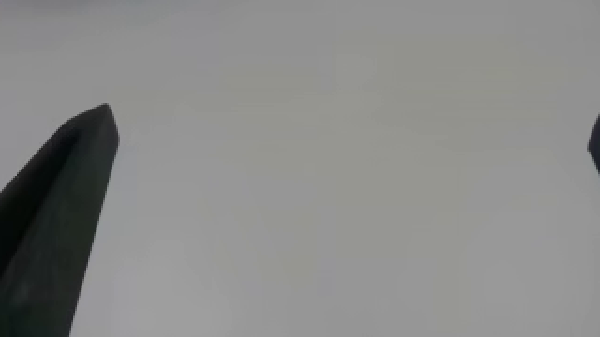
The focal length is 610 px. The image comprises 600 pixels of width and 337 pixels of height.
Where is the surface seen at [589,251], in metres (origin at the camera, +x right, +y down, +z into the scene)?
(0.128, 0.037, 0.266)

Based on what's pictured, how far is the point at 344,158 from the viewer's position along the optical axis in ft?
1.046

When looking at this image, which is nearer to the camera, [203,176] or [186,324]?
[186,324]

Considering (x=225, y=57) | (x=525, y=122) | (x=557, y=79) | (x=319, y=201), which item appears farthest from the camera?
(x=225, y=57)

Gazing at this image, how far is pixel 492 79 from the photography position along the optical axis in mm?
360

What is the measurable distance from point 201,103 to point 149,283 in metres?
0.128

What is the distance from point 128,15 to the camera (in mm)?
441

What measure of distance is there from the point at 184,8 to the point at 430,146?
0.739 feet

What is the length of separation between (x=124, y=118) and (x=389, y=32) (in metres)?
0.180

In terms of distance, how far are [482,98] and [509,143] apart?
40mm

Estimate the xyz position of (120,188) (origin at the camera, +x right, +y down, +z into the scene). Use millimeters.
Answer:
(-92, 10, 314)

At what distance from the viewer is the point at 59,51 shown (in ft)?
1.355

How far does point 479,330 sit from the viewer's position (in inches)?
9.52

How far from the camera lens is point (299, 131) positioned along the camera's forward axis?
1.104ft

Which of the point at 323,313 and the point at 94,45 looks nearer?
the point at 323,313

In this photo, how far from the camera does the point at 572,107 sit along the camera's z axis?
1.108 ft

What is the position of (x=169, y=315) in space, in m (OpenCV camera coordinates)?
(-0.055, 0.062, 0.257)

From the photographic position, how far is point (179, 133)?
34.2cm

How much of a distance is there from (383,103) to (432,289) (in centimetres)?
12.8

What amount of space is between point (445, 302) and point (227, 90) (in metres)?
0.187

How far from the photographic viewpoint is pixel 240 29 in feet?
1.373

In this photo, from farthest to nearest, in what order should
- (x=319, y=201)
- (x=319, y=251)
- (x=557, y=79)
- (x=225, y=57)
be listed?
(x=225, y=57), (x=557, y=79), (x=319, y=201), (x=319, y=251)

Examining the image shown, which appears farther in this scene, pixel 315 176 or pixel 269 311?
pixel 315 176
